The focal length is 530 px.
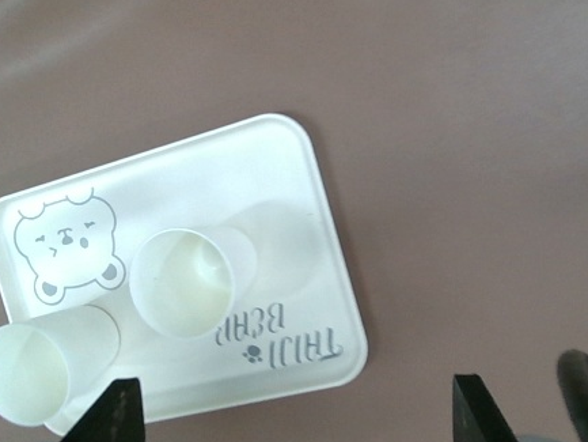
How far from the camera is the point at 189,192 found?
43.2cm

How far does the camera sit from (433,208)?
39.1 centimetres

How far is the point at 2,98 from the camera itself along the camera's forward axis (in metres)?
0.47

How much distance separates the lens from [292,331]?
1.408 feet

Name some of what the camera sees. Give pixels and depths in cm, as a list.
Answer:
- tray (303, 169): 40.8 cm

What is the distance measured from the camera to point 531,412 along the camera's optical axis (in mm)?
392

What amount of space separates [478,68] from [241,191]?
0.669 ft

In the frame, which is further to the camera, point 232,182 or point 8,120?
point 8,120

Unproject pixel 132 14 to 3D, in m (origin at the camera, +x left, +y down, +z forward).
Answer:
(0.131, -0.168, 0.427)

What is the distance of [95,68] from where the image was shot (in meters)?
0.44

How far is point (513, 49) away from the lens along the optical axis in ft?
1.19

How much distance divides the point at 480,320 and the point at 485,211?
0.08 metres

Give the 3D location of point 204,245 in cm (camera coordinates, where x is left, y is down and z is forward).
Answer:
(7.2, 1.9, 43.4)

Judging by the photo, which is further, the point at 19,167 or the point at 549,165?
the point at 19,167

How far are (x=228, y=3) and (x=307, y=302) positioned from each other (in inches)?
9.61

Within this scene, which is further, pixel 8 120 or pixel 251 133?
pixel 8 120

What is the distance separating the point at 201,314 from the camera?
388 millimetres

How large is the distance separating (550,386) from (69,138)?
0.43m
